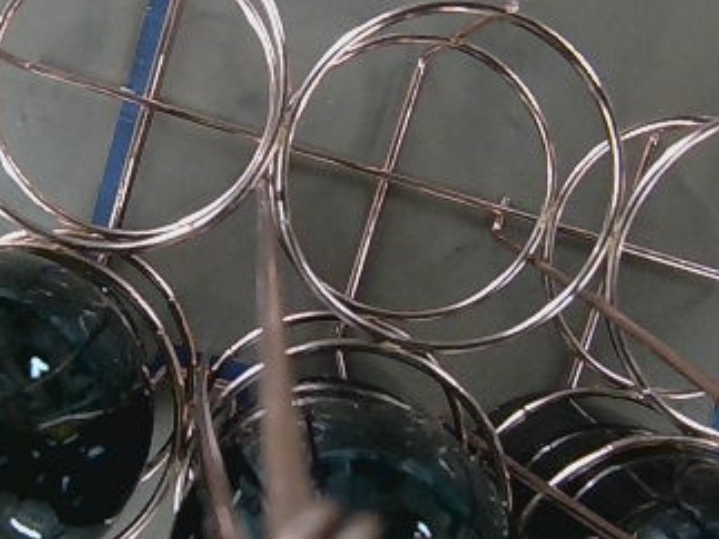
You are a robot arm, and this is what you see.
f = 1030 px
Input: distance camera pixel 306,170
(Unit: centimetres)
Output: 36.6 centimetres
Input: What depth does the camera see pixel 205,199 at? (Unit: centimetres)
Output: 36.4 centimetres
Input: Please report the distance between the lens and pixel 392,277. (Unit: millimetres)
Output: 373 millimetres
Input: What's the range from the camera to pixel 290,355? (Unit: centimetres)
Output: 35.0 centimetres
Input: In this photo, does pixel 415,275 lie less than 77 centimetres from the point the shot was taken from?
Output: yes
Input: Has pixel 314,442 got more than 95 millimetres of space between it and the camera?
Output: yes
